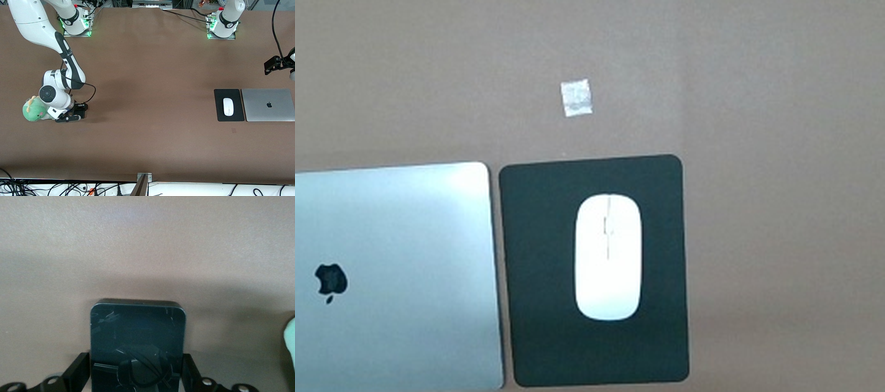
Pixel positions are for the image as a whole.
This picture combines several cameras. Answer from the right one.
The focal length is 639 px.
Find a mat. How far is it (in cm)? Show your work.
Position in the image: (542, 284)
Edges: (590, 159), (599, 383)
Span in the image = √((599 − 590)² + (383 − 159)²) = 224 px
Real span ≈ 20.6 cm
Depth = focal length × real span / span in the image = 639 × 20.6 / 224 = 58.8 cm
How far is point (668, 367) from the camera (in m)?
0.585
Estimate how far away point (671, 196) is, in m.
0.561
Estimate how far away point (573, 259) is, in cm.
57.6
